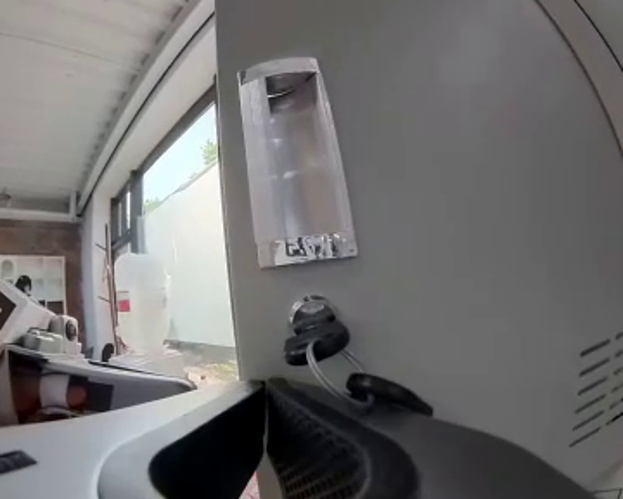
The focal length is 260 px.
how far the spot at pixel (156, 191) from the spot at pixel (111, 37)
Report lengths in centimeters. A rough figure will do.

147 centimeters

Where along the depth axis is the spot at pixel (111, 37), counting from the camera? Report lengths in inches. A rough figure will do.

47 inches

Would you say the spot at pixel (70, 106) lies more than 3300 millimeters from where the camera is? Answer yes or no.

no

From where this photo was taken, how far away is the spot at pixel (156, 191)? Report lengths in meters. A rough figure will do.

2.33 meters

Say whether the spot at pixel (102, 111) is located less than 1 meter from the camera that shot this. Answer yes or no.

no

